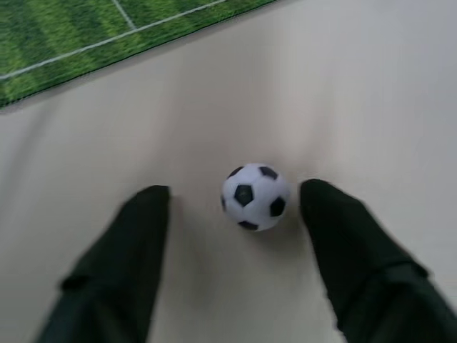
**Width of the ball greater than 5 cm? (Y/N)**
N

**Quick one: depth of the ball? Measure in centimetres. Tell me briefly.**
It's about 9.3 cm away.

